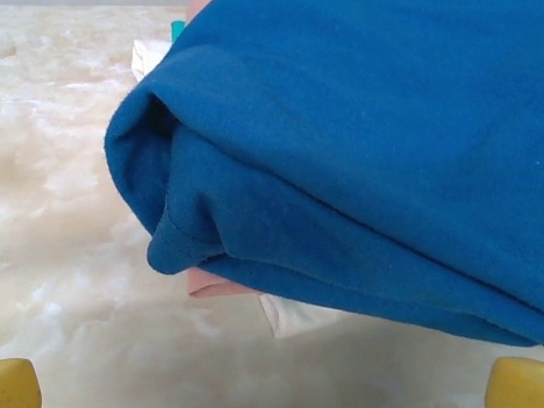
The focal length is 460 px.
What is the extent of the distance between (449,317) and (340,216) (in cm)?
5.4

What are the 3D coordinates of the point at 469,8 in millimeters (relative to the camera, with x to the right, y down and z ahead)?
(90, -89, 210)

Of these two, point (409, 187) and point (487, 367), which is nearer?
point (409, 187)

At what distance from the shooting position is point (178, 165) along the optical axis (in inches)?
4.85

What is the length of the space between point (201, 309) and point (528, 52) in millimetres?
168

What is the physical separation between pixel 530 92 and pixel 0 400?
18.0 centimetres

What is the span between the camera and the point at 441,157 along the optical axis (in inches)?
5.71

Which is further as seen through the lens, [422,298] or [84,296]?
[84,296]

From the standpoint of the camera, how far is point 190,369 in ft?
0.583

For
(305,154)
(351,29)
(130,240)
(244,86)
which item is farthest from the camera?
(130,240)

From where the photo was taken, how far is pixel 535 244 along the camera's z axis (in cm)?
12.6

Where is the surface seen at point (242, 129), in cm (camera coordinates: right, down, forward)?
(-0.8, -1.9, 11.8)

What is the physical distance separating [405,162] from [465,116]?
36mm

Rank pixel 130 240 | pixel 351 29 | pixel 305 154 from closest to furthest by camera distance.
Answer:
pixel 305 154
pixel 351 29
pixel 130 240

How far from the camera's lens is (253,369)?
180mm

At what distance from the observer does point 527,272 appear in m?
0.119

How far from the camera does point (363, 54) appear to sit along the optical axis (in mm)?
177

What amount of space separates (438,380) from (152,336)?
0.117m

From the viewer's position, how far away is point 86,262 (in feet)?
0.684

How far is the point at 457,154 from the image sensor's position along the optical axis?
14.7 centimetres

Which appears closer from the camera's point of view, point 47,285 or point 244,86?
point 244,86

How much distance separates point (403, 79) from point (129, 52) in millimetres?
245

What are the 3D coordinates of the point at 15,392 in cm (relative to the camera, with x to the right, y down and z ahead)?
(-4.8, 3.5, 8.4)
